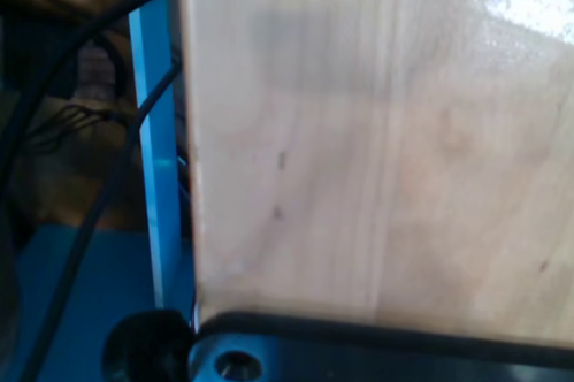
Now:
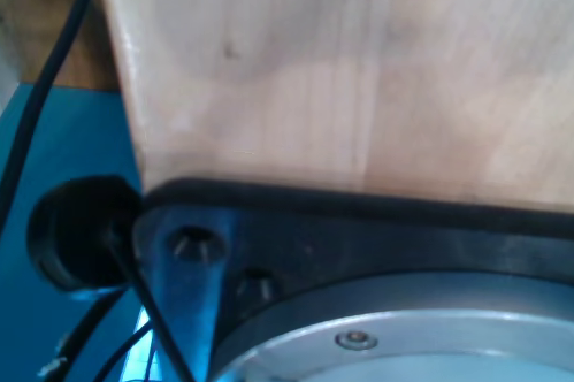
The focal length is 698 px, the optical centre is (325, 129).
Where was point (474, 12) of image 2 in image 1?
[454, 189]
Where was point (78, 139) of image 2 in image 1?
[92, 279]
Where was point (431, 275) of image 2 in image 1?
out of view
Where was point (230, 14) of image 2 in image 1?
[280, 188]
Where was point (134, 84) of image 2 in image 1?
[203, 237]
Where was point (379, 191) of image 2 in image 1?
[387, 324]
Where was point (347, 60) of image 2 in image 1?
[364, 221]
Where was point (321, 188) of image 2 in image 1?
[342, 321]
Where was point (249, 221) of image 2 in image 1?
[283, 348]
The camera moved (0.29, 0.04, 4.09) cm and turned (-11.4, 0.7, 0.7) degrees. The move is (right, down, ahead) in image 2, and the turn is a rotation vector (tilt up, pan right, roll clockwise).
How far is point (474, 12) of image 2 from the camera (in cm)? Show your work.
Same point in image 1: (454, 189)
Lens distortion: small
With the camera's turn undone = (454, 189) rotated by (11.4, -0.7, -0.7) degrees = (445, 48)
Disparity in y = 48 - 12 = 36 px
Pixels from centre = 48 - 129 = -81 px
Depth = (focal length × move down - pixels from centre × move ahead) / disparity = (698 × 0.04 - (-81) × 4.09) / 36 = (27.92 - (-331.29)) / 36 = 359.21 / 36 = 10.0 cm
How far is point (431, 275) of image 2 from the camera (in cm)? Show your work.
Same point in image 1: out of view, so can't triangulate
Depth by eye ≈ 13.4 cm
